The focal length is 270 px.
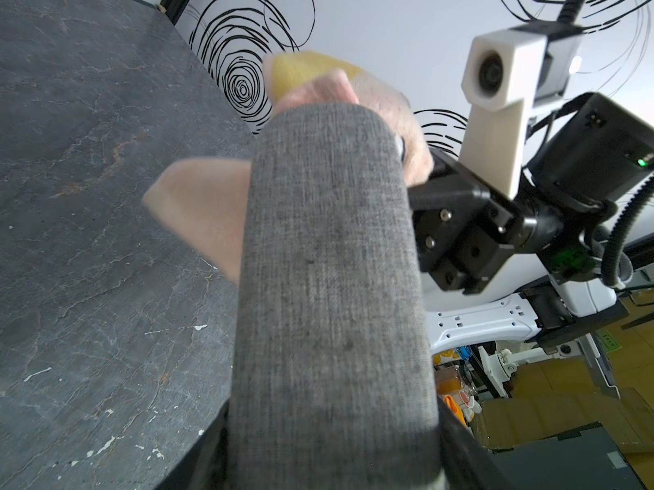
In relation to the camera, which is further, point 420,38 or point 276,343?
point 420,38

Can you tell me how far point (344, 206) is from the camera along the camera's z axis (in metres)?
0.092

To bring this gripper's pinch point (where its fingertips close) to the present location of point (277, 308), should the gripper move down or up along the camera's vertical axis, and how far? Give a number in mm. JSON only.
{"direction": "up", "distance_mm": 34}

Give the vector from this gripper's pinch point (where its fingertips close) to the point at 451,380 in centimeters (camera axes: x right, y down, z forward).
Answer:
(31.9, 27.7, 59.6)

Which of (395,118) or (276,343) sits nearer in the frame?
(276,343)

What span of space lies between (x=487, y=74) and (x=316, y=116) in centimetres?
11.0

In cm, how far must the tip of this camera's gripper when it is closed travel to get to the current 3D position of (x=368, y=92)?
13.9

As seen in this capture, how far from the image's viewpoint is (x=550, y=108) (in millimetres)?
164

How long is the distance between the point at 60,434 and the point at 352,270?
276mm

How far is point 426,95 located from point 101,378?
0.665 metres

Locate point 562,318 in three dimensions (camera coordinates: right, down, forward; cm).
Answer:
(38.5, 11.3, 42.9)

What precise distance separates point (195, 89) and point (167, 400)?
0.537 meters

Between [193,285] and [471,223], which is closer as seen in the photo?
[471,223]

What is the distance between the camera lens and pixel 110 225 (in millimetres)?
316

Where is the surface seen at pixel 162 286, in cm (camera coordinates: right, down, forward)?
(-18.9, 4.6, 32.5)

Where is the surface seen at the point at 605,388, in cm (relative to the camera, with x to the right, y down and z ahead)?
(57.2, 27.6, 53.3)

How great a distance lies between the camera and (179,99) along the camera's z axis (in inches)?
20.29

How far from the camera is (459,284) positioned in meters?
0.183

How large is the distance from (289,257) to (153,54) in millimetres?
624

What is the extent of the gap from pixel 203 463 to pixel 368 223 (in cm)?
7.7

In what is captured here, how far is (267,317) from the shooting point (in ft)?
0.264

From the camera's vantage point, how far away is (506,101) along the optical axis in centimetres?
14.3

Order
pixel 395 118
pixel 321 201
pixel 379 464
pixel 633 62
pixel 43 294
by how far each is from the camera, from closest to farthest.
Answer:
pixel 379 464
pixel 321 201
pixel 395 118
pixel 43 294
pixel 633 62

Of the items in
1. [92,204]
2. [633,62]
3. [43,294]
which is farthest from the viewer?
[633,62]

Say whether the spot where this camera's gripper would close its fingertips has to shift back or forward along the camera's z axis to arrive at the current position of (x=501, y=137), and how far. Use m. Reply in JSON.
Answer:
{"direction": "forward", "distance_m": 0.068}

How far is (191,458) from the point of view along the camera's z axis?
0.240 feet

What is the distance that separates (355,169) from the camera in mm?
97
